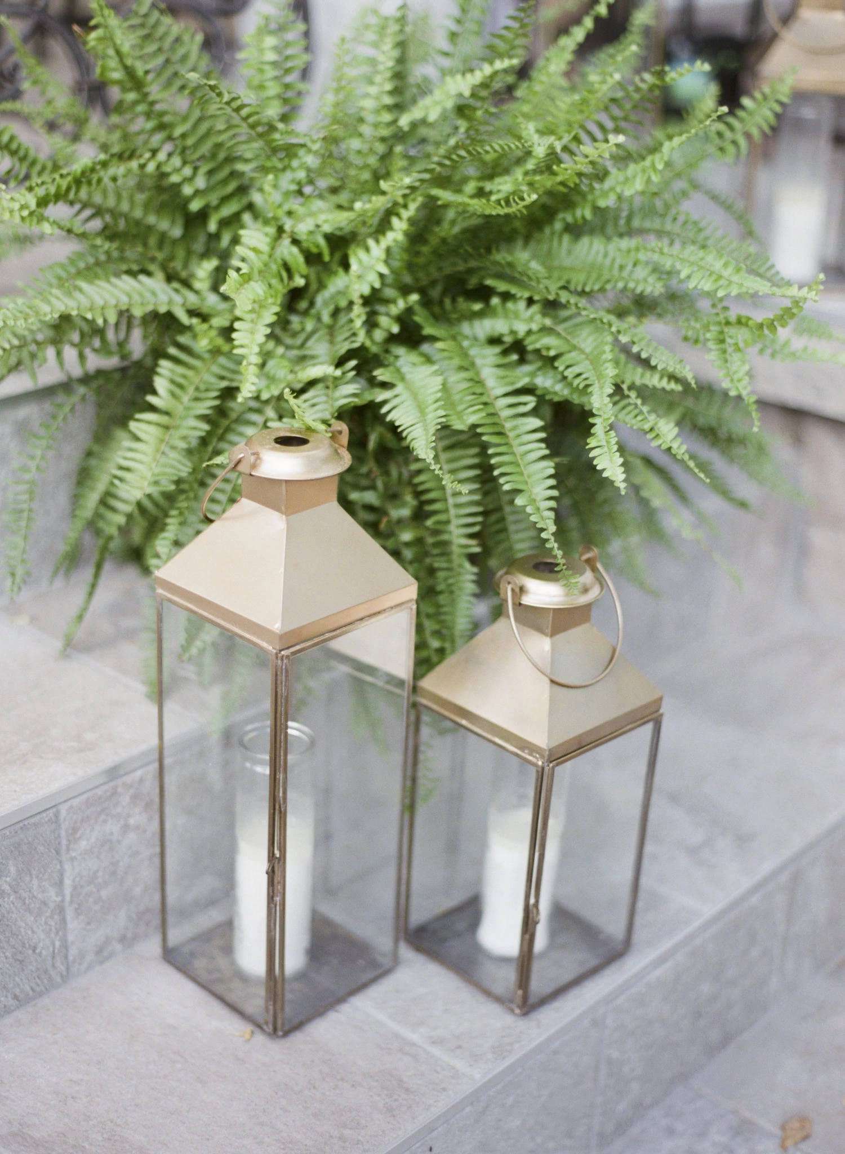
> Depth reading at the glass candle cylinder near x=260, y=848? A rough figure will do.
1.3 m
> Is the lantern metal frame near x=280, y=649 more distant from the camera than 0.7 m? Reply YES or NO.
YES
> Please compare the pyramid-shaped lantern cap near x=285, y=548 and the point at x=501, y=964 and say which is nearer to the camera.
the pyramid-shaped lantern cap near x=285, y=548
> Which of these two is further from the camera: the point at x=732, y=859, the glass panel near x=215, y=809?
the point at x=732, y=859
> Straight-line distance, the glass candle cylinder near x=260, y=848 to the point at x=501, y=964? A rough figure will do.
0.2 m
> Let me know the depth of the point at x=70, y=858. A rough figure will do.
1.4 m
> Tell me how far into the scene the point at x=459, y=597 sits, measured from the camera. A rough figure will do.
1.4 m
